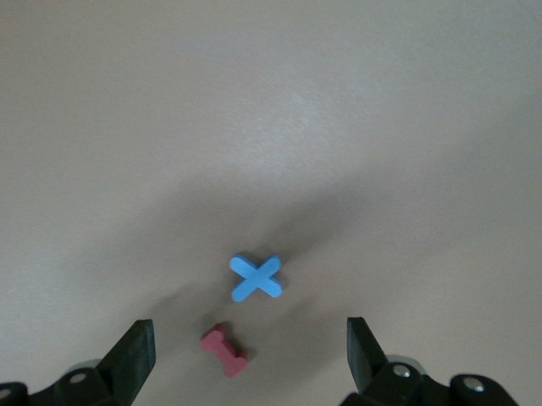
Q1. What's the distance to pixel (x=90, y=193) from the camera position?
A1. ~0.206 m

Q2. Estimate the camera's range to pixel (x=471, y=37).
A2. ~0.203 m

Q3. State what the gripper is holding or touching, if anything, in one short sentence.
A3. The gripper isn't holding anything.

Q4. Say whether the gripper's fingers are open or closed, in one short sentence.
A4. The gripper's fingers are open, with a wide gap between them.

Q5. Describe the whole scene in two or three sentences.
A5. A blue X-shaped piece and a red bone-shaped piece lie near each other on a plain, pale grey surface. Two black gripper fingers reach in from the bottom left and bottom right corners. Soft shadows fall across the surface around the pieces.

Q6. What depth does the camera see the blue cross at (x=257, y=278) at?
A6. ~0.206 m

